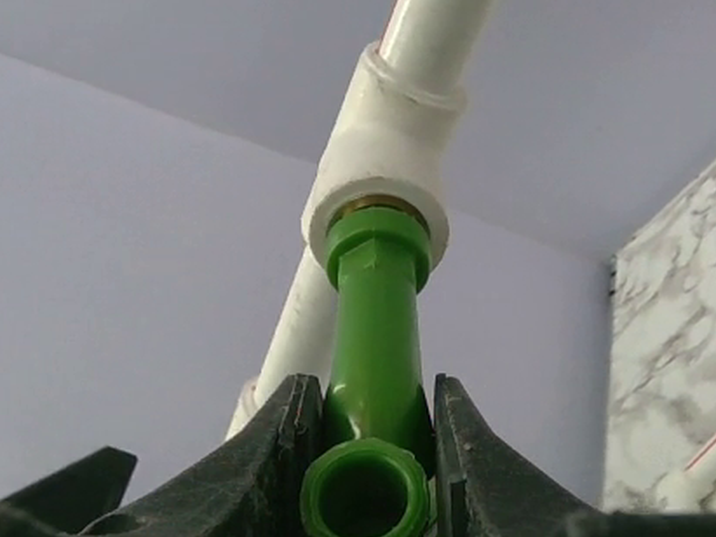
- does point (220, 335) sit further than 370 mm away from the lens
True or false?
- True.
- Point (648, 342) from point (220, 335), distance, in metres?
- Around 0.465 m, point to point.
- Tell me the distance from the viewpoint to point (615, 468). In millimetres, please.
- Its depth is about 698 mm.
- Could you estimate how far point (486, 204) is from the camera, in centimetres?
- Roughly 89.0 cm from the viewpoint.
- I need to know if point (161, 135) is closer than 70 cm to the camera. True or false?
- False.
